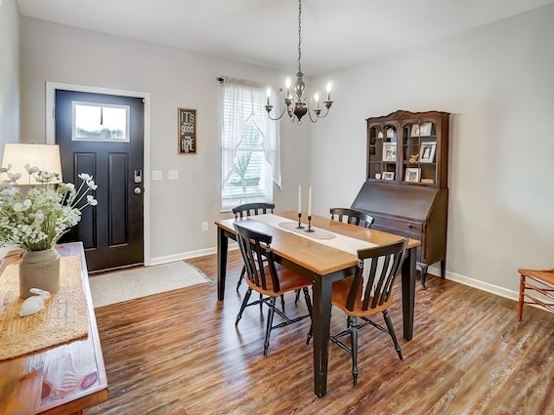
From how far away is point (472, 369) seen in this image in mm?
2253

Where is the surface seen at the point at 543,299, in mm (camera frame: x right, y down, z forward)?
(2457, 847, 3233)

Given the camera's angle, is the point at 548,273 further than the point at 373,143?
No

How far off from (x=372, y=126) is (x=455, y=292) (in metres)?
2.12

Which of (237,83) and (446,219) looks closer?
(446,219)

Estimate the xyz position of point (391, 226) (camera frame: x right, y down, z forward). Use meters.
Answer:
(1.26, 0.21, 3.84)

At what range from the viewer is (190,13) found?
3192mm

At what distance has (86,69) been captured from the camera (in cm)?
366

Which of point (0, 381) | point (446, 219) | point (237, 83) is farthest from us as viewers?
point (237, 83)

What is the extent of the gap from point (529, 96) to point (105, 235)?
4551 millimetres

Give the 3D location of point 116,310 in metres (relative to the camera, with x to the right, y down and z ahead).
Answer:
(-1.41, 0.90, 3.00)

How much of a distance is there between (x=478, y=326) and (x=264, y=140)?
346 cm

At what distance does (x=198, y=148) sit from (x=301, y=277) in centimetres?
260

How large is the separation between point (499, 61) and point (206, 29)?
2.93m

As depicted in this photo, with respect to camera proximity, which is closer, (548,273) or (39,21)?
(548,273)

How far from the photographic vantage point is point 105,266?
3972 millimetres

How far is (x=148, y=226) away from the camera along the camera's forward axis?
419 centimetres

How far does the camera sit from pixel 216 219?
15.7 feet

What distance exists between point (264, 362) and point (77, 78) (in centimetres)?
341

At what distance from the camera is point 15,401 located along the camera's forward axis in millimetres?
866

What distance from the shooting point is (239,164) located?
492cm

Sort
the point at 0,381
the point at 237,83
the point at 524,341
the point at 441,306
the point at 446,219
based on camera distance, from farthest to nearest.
1. the point at 237,83
2. the point at 446,219
3. the point at 441,306
4. the point at 524,341
5. the point at 0,381

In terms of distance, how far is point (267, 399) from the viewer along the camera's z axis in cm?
195
